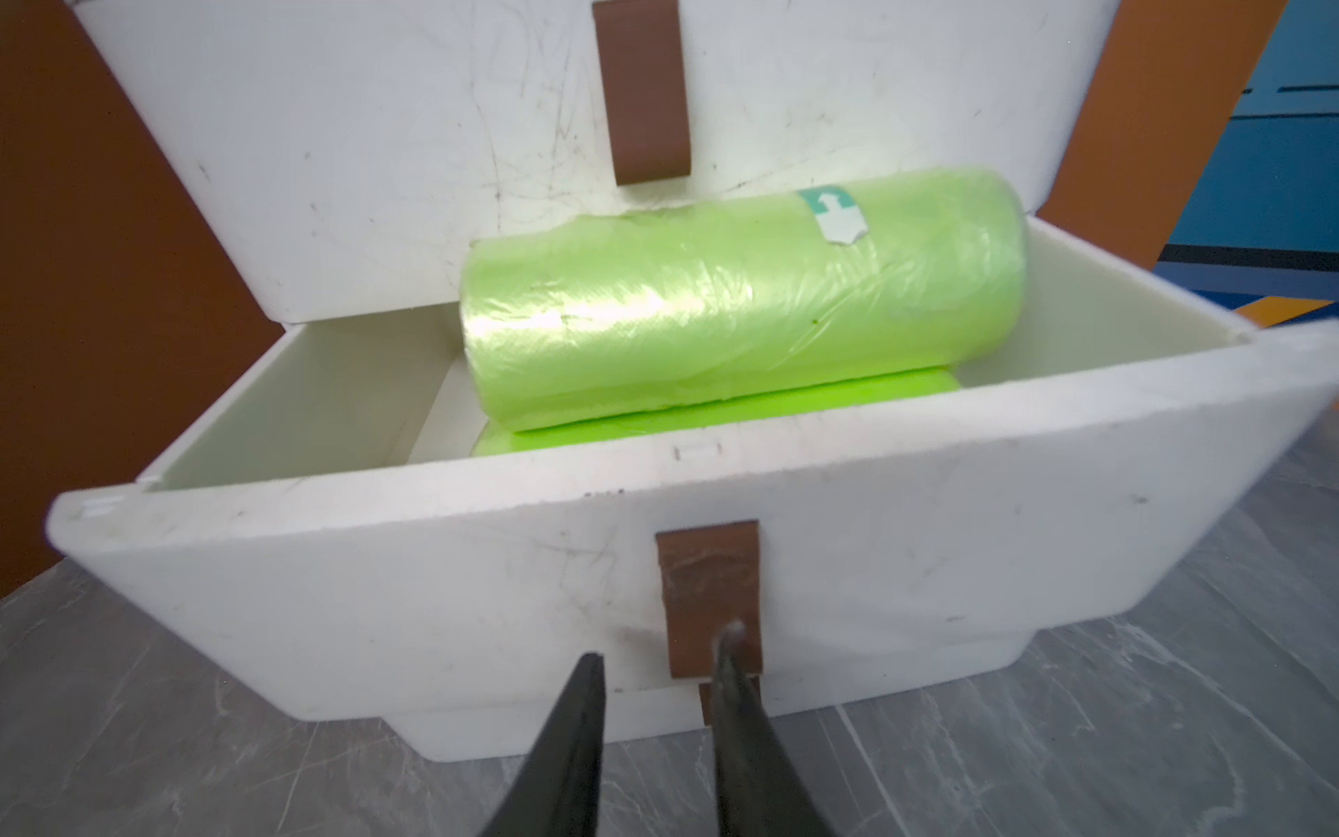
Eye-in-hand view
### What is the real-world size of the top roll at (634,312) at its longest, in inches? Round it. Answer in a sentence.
Taking its longest dimension, the top roll at (634,312) measures about 5in.

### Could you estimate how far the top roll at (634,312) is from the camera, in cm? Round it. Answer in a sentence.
The estimated depth of the top roll at (634,312) from the camera is 11cm.

